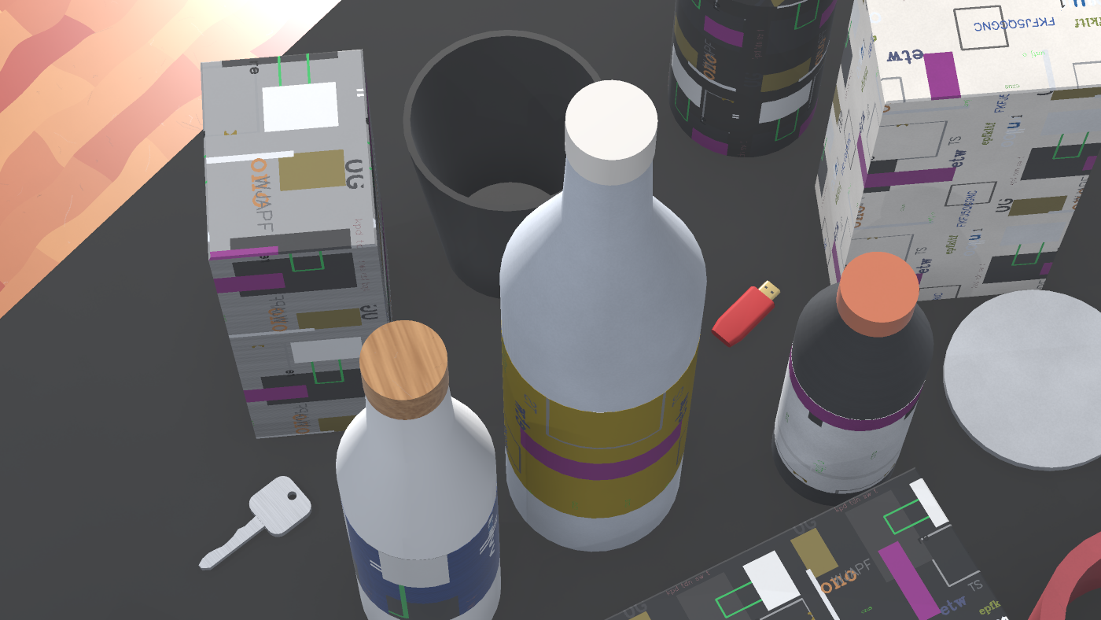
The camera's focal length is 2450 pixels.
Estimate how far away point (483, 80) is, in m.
1.057
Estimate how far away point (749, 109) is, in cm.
108.8
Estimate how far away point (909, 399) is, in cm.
97.2
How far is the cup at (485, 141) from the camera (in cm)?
111.1
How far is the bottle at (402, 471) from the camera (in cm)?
91.5
